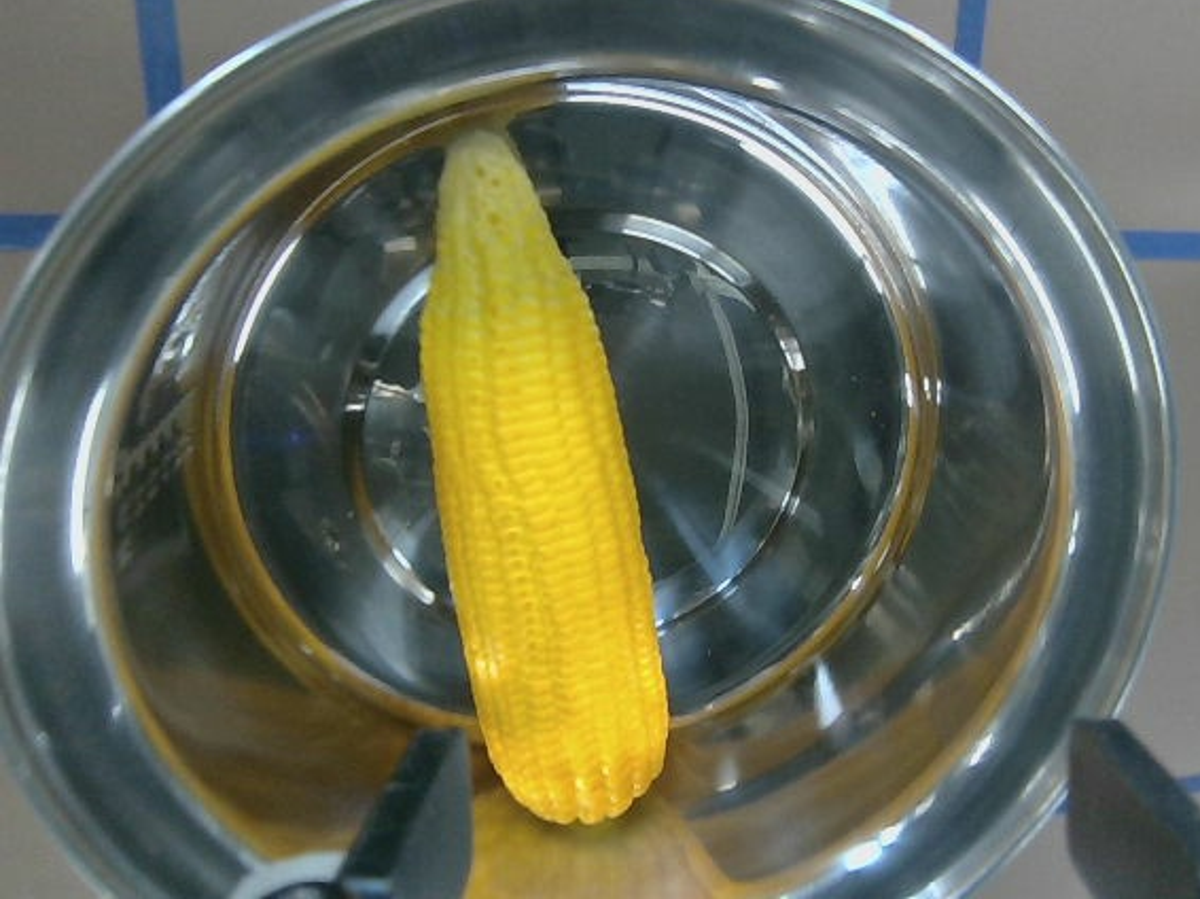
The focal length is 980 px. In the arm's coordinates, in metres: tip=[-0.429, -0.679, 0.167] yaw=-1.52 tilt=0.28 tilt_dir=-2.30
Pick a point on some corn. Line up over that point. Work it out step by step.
Corn: pixel (548, 571)
Spot straight below the gripper: (631, 453)
Gap right in the picture ~ -0.028 m
Gap up in the picture ~ -0.005 m
Picture right, in the arm's axes = (cos(yaw), sin(yaw)) = (cos(-1.52), sin(-1.52)) = (0.051, -0.999)
Picture up, in the arm's axes = (-sin(yaw), cos(yaw)) = (0.999, 0.051)
Move = gap right * picture right + gap up * picture up = -0.028 * (0.051, -0.999) + (-0.005) * (0.999, 0.051) = (-0.006, 0.028) m
Goal = tip + move = (-0.429, -0.679) + (-0.006, 0.028) = (-0.435, -0.651) m
Distance to move = sqrt((-0.006)**2 + 0.028**2) = 0.029 m
Lined up already (within 0.02 m)? 0.029 >= 0.02, so no
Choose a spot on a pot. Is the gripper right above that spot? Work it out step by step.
Pot: pixel (887, 359)
Spot straight below the gripper: (631, 453)
Gap right in the picture ~ 0.070 m
Gap up in the picture ~ 0.031 m
Picture right, in the arm's axes = (cos(yaw), sin(yaw)) = (cos(-1.52), sin(-1.52)) = (0.051, -0.999)
Picture up, in the arm's axes = (-sin(yaw), cos(yaw)) = (0.999, 0.051)
Move = gap right * picture right + gap up * picture up = 0.070 * (0.051, -0.999) + 0.031 * (0.999, 0.051) = (0.035, -0.068) m
Goal = tip + move = (-0.429, -0.679) + (0.035, -0.068) = (-0.394, -0.747) m
Distance to move = sqrt(0.035**2 + (-0.068)**2) = 0.076 m
Lined up (within 0.02 m)? 0.076 >= 0.02, so no
